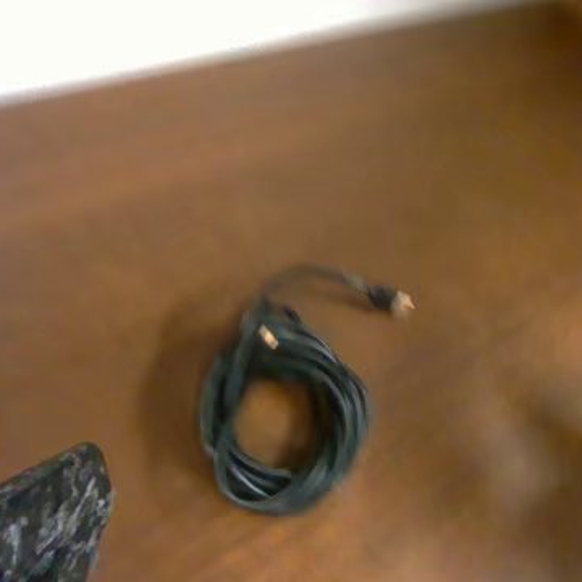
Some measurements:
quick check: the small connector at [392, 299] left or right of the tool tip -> right
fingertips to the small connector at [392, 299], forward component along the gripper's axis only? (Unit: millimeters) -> 310
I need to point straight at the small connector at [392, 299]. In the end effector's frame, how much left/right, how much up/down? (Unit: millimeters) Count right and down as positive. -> 18, 121
